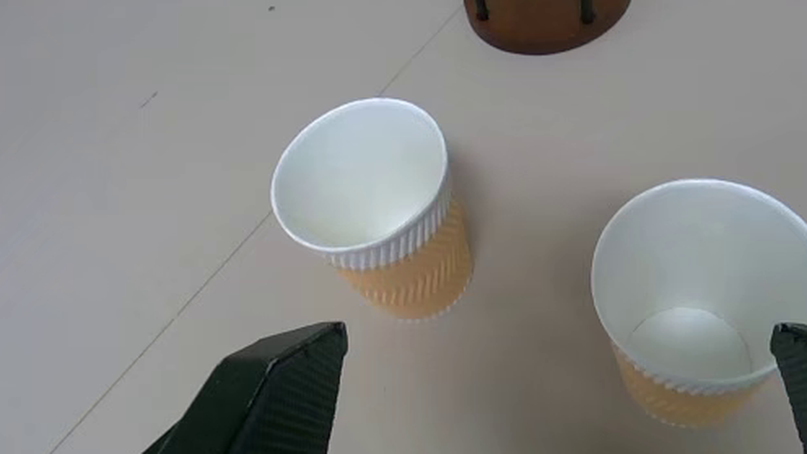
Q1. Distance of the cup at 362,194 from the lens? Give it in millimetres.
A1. 293 millimetres or so.

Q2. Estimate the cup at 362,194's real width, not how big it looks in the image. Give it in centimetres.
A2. About 6.7 centimetres.

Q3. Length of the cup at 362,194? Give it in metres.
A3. Around 0.098 metres, longest side.

